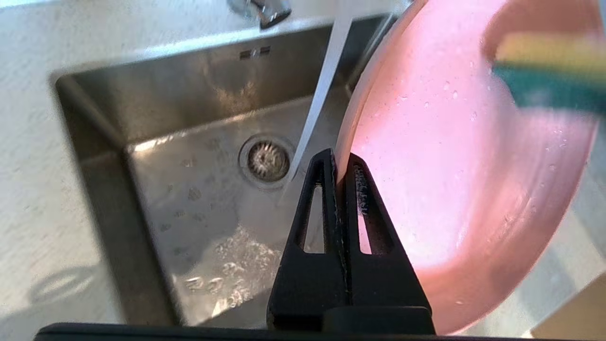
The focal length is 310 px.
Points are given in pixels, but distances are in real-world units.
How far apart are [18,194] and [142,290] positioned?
0.164 meters

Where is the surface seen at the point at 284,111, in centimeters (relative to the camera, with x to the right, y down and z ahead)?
(-4.2, -13.5, 65.7)

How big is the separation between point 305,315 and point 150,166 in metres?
0.563

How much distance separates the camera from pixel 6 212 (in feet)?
0.954

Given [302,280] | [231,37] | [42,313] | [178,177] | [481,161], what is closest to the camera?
[302,280]

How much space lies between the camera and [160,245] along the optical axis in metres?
0.514

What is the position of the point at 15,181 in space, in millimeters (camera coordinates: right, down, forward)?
(-286, 7, 302)

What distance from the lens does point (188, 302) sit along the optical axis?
495mm

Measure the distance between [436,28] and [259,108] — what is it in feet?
1.715

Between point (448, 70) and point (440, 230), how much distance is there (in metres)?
0.096

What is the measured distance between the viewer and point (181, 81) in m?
0.459

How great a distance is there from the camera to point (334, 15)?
0.499 m

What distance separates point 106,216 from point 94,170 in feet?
0.199

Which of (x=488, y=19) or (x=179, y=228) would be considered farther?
(x=179, y=228)

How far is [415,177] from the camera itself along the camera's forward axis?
169 mm

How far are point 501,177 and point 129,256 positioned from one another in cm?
39.8

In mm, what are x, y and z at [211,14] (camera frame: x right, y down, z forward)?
(-132, -230, 438)

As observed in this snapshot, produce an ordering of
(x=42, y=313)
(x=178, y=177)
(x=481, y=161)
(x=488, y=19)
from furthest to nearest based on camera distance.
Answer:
(x=178, y=177) → (x=42, y=313) → (x=481, y=161) → (x=488, y=19)

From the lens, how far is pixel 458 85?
161mm

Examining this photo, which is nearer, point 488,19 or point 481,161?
point 488,19

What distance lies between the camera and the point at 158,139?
0.570m

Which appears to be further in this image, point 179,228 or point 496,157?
point 179,228

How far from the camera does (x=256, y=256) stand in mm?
550
